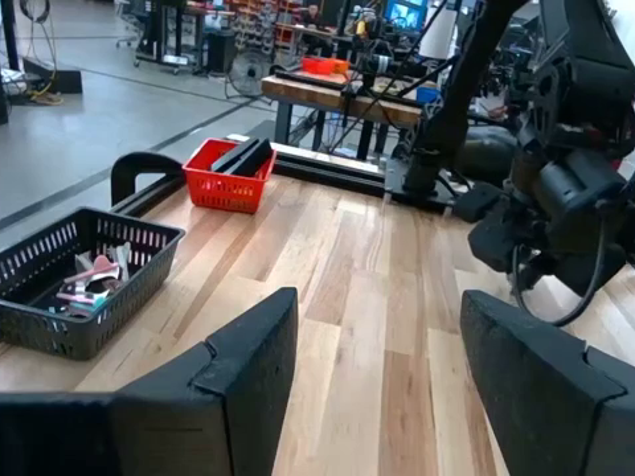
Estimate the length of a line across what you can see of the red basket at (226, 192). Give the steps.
Physical size ≈ 11.1 cm
Opposite edges: (183, 168), (265, 180)
Apparent size = √((265 − 183)² + (180 − 168)²) = 83 px
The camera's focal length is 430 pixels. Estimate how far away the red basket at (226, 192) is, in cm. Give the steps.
Depth = focal length × physical size / apparent size = 430 × 11.1 / 83 = 57.5 cm
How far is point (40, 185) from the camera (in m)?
2.285
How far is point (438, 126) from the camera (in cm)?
68.0
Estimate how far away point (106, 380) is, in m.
0.320
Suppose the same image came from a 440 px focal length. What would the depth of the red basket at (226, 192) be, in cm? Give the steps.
Depth = focal length × physical size / apparent size = 440 × 11.1 / 83 = 58.8 cm
